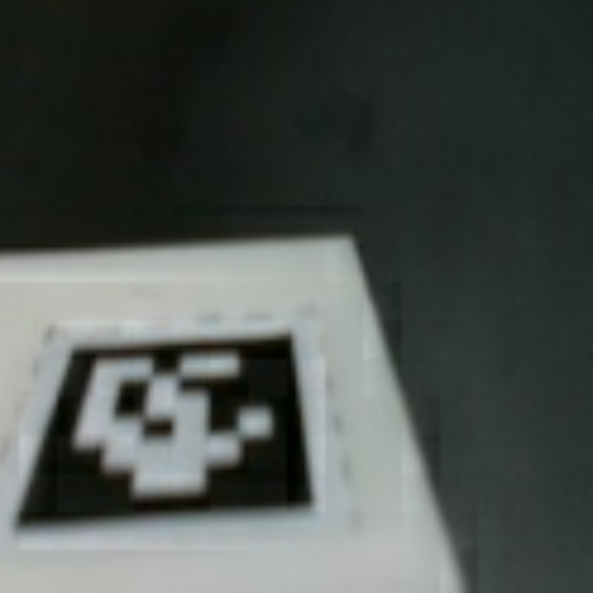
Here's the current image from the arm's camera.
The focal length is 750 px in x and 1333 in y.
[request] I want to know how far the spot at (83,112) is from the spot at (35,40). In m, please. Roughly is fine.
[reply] 0.01
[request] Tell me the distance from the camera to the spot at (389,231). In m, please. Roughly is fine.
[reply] 0.14
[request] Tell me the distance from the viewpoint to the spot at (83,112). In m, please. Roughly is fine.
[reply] 0.14
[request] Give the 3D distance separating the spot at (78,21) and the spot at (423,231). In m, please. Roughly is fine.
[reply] 0.07
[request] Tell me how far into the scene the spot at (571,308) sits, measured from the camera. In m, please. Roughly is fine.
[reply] 0.15
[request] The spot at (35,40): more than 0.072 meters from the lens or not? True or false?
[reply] True.
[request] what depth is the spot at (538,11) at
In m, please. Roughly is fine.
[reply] 0.14
